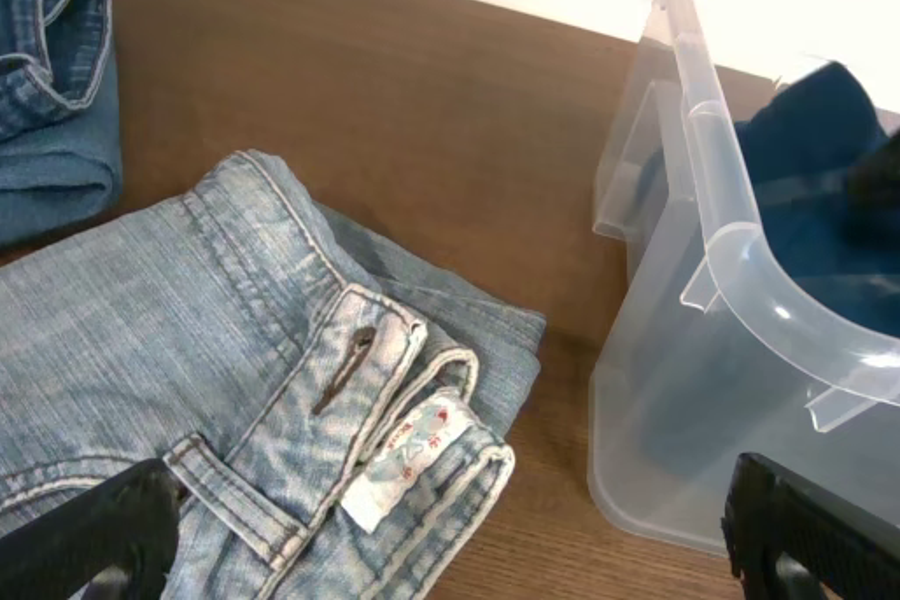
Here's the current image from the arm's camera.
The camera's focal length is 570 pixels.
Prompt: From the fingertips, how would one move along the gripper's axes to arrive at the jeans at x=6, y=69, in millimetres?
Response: Left by 184 mm / up by 51 mm / forward by 175 mm.

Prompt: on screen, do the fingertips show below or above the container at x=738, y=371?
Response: Below.

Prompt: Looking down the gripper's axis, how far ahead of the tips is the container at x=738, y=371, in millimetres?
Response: 51 mm.

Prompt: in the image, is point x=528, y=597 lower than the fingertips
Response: Yes.

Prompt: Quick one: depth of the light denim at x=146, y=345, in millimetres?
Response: 191 mm.

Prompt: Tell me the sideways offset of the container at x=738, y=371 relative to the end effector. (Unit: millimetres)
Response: Right by 74 mm.

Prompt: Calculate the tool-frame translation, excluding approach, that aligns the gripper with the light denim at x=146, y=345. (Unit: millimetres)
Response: Left by 104 mm / down by 30 mm.

